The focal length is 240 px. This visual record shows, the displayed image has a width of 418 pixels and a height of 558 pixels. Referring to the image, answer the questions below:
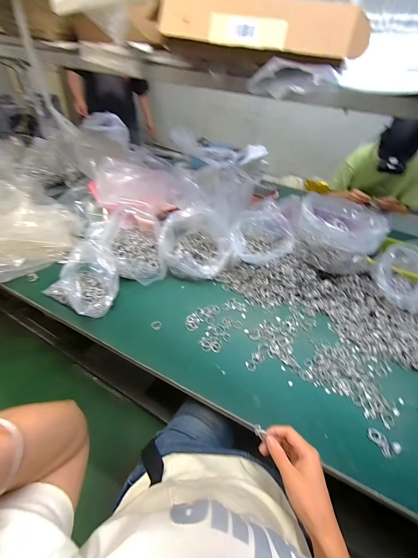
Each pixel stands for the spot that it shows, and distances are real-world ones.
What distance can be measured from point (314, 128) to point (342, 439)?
2.05m

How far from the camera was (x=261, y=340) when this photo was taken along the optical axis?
558 mm

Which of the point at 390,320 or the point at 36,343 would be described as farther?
the point at 36,343

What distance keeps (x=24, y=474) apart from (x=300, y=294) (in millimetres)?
634

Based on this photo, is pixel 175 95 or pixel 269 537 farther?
pixel 175 95

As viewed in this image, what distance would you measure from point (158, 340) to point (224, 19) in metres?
0.65

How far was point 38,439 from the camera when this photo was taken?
0.20 m

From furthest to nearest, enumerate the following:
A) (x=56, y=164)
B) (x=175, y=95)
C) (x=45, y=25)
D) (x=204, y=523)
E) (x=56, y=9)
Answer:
(x=175, y=95), (x=56, y=164), (x=45, y=25), (x=56, y=9), (x=204, y=523)

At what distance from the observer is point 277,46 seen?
0.45 metres

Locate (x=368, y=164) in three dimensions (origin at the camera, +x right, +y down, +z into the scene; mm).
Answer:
(833, -598, 1261)

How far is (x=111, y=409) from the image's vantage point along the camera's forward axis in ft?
3.80

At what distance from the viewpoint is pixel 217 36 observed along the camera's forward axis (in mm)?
460

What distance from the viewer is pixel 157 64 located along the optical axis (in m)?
0.58

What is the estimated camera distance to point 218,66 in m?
0.53

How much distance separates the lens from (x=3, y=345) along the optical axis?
3.979 ft

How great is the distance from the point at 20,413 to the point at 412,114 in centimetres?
74.3

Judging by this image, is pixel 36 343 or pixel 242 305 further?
pixel 36 343

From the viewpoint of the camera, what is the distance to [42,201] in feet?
2.85

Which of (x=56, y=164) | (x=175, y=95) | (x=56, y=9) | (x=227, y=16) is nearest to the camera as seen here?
(x=227, y=16)

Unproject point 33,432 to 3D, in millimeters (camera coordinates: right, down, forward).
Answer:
(-145, 127, 200)

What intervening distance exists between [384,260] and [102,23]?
90.0 cm

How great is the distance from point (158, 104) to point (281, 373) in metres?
2.63

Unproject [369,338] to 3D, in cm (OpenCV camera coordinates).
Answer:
(38.0, 14.2, 57.4)
